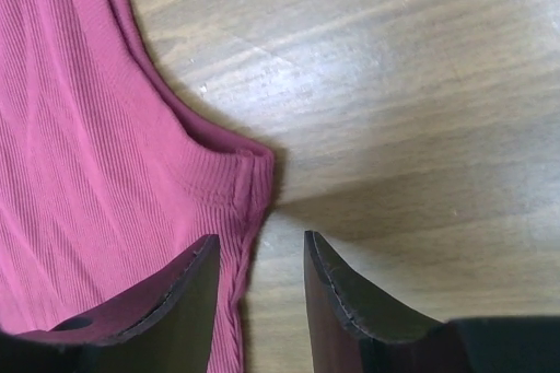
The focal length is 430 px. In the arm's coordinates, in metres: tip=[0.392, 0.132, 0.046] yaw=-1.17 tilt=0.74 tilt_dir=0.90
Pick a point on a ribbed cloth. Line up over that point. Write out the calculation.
Ribbed cloth: at (72, 175)
Going straight down, the gripper lands at: (280, 227)
Error right in the image ~ -0.104 m
Error up in the image ~ 0.013 m
Image right, in the arm's axes = (cos(yaw), sin(yaw)) = (cos(-1.17), sin(-1.17)) = (0.390, -0.921)
Image up, in the arm's axes = (-sin(yaw), cos(yaw)) = (0.921, 0.390)
Move = error right * image right + error up * image up = -0.104 * (0.390, -0.921) + 0.013 * (0.921, 0.390) = (-0.029, 0.101) m
Goal = tip + move = (0.392, 0.132) + (-0.029, 0.101) = (0.363, 0.233) m
Distance to move = sqrt((-0.029)**2 + 0.101**2) = 0.105 m
Lined up to begin with (within 0.02 m)? 0.105 >= 0.02, so no
